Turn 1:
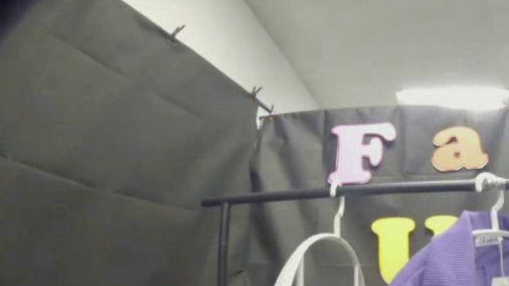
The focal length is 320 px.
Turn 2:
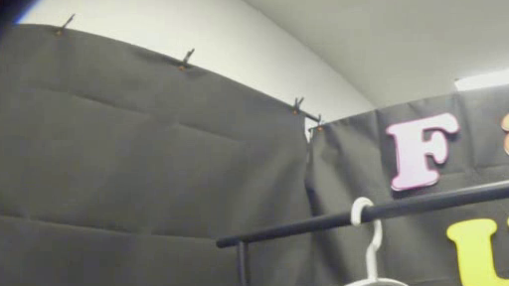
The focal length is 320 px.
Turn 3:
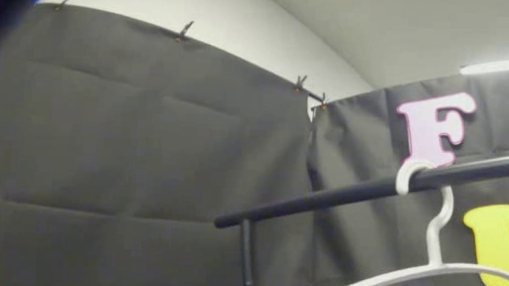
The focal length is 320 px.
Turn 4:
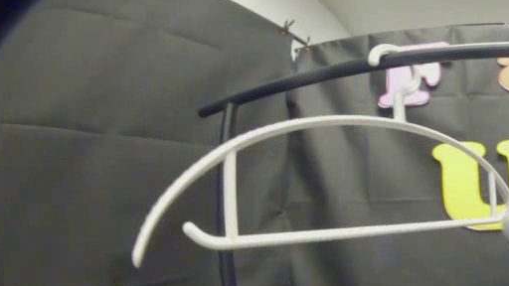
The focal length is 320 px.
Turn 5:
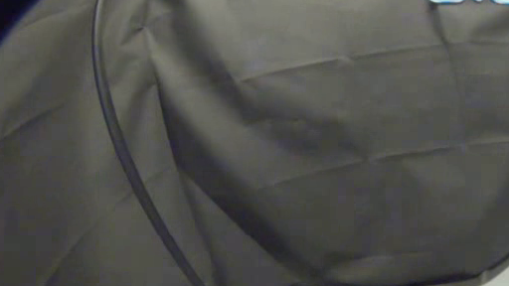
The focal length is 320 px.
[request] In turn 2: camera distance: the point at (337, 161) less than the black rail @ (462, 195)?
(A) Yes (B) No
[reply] B
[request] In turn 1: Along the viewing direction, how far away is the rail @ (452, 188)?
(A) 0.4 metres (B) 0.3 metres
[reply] A
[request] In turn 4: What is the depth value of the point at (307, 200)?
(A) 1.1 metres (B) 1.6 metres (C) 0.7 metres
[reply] A
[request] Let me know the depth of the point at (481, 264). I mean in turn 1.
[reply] 0.3 metres
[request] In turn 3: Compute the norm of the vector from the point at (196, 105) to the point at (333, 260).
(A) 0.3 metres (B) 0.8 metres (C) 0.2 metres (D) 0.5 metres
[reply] B
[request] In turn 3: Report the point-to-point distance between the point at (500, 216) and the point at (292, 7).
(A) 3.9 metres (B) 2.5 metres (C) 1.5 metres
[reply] B
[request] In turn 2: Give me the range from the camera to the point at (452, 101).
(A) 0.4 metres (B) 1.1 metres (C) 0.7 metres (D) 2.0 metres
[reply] B
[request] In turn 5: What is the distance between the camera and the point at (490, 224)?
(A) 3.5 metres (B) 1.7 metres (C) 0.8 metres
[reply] C
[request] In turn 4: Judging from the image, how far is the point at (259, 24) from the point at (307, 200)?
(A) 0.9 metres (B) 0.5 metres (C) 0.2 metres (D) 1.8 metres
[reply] A
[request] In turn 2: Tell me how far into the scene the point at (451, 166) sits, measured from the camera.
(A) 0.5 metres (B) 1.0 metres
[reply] B
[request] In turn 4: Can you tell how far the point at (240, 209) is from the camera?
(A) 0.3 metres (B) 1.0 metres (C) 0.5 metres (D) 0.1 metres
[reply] B
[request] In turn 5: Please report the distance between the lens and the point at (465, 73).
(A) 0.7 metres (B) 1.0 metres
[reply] A
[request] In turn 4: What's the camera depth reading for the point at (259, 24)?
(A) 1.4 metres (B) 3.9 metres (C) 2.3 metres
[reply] A
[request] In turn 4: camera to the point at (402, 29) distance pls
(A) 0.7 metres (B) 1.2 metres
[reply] B
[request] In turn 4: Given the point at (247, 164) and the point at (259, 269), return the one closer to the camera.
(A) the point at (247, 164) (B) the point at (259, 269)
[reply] B
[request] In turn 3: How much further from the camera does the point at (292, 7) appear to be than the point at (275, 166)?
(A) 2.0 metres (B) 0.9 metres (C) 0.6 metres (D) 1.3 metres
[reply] D
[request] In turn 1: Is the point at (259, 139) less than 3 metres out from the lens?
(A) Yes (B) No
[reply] A
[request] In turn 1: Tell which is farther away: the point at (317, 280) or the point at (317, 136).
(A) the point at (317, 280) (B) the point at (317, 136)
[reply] B
